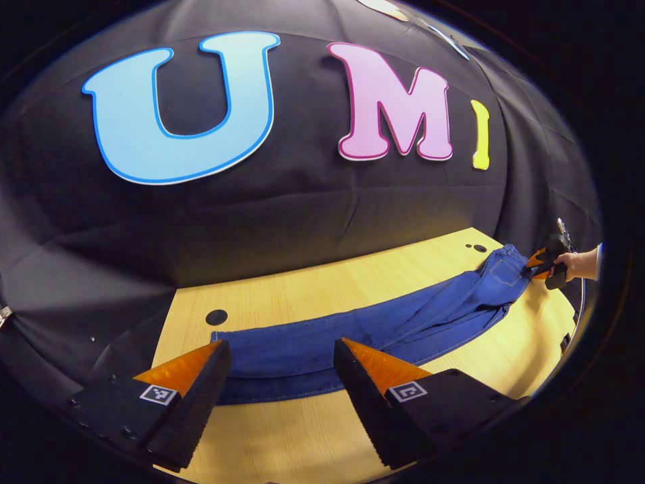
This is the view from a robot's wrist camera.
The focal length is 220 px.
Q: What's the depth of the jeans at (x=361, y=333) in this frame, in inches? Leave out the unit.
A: 14.5
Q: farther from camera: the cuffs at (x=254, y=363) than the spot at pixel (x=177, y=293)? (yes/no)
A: no
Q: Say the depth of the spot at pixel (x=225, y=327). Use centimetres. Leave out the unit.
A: 38.9
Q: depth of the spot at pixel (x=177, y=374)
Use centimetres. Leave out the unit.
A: 7.5
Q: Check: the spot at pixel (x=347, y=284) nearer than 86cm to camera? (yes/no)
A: yes
